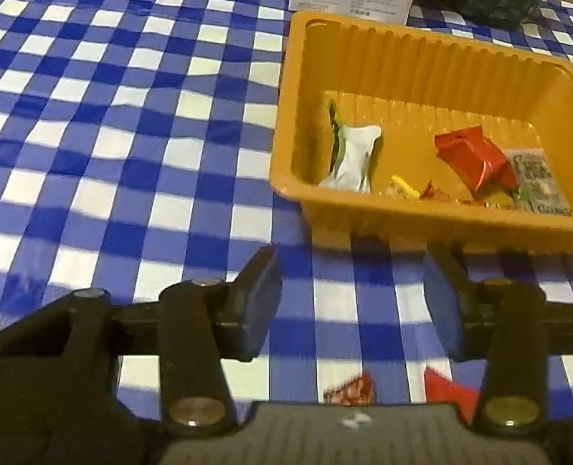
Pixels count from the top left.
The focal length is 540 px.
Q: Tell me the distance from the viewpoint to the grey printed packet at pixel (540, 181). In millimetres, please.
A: 390 mm
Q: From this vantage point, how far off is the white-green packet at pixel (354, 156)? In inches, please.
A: 15.1 in
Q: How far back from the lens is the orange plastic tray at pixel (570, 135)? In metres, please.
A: 0.414 m
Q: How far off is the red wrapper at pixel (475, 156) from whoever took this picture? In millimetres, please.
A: 391 mm
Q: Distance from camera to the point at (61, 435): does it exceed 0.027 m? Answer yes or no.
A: yes
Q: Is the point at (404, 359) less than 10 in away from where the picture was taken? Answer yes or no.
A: no
